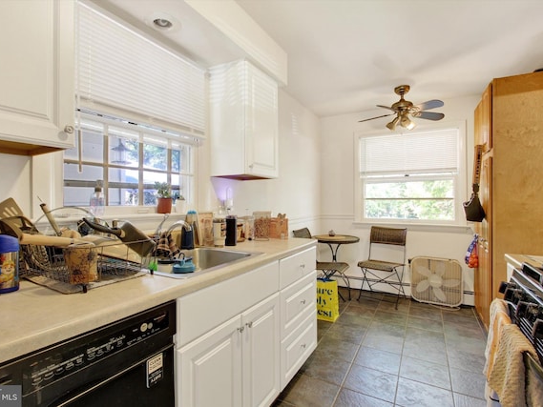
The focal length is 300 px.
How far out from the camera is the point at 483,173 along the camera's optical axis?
9.93ft

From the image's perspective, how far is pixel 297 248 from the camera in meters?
2.01

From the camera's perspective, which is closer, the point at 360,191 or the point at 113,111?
the point at 113,111

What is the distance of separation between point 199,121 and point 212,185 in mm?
495

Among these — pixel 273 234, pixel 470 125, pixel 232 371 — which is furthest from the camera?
pixel 470 125

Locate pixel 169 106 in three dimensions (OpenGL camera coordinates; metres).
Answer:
(-0.67, 0.64, -1.91)

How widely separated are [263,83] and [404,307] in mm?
2983

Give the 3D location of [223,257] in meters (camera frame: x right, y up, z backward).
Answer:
(-0.30, -0.34, -1.84)

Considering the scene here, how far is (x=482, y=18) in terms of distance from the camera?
2142 millimetres

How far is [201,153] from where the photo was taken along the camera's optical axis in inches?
87.8

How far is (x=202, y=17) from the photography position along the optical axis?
1.63 m

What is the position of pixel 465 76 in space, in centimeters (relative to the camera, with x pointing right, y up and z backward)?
(198, 130, -310)

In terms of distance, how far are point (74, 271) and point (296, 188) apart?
290cm

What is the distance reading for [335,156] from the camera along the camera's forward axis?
173 inches

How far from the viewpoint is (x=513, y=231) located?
2.55 m

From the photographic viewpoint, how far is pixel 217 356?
1.25m

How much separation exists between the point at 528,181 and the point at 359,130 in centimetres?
211

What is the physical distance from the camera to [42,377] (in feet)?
2.28

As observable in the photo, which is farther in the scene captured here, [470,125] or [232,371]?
[470,125]

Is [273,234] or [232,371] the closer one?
[232,371]

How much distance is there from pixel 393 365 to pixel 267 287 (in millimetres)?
1392

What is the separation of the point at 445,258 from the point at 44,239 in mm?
4066

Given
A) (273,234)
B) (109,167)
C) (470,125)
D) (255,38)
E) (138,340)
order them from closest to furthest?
(138,340) → (109,167) → (255,38) → (273,234) → (470,125)
